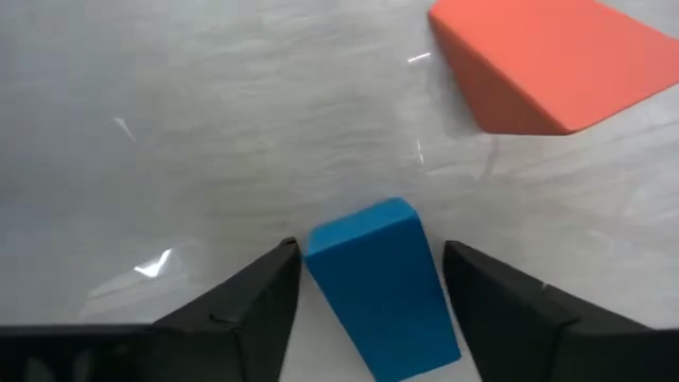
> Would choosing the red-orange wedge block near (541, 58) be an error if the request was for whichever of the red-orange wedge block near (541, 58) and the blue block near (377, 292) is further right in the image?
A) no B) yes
A)
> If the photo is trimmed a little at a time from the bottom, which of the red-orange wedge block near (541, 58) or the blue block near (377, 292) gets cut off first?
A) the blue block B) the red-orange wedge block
A)
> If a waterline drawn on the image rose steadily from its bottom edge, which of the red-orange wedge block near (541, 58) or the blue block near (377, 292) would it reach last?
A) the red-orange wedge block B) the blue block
A)
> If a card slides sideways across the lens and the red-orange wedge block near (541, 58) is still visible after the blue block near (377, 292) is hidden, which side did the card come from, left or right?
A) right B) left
B)
